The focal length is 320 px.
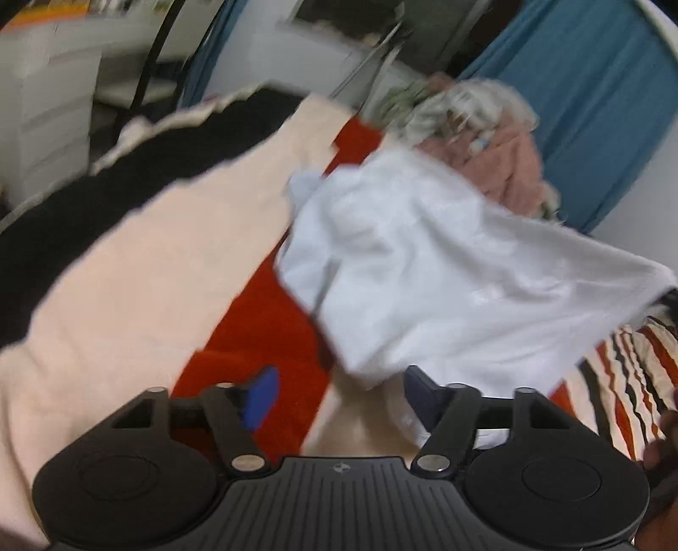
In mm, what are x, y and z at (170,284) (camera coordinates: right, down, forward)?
(-113, -7, 187)

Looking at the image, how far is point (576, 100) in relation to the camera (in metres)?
1.208

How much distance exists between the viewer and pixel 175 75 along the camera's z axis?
1162 mm

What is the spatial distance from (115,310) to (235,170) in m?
0.208

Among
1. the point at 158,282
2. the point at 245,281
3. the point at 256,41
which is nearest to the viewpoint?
the point at 158,282

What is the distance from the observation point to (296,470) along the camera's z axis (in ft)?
0.200

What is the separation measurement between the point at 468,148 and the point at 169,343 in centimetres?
135.0

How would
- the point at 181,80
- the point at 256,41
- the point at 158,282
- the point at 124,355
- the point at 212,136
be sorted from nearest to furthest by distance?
the point at 124,355, the point at 158,282, the point at 212,136, the point at 181,80, the point at 256,41

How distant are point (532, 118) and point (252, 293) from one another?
5.167 ft

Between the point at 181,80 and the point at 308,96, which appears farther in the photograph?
the point at 181,80

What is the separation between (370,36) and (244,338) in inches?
74.20

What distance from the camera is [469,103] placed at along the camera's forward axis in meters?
1.079

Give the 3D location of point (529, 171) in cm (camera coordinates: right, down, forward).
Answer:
(82.0, -54.0, 112.8)

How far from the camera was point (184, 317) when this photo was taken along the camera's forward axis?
0.593 feet

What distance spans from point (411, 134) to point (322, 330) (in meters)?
1.266

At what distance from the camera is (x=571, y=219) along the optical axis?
5.649 ft

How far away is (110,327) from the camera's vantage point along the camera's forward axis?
0.478ft

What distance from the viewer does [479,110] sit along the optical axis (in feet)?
3.537

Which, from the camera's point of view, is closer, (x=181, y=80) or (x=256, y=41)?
(x=181, y=80)

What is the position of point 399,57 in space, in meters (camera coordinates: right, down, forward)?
(0.328, -1.355, 1.401)

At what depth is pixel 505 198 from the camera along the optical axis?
1.185 metres

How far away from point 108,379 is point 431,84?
61.24 inches

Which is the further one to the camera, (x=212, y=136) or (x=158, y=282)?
(x=212, y=136)
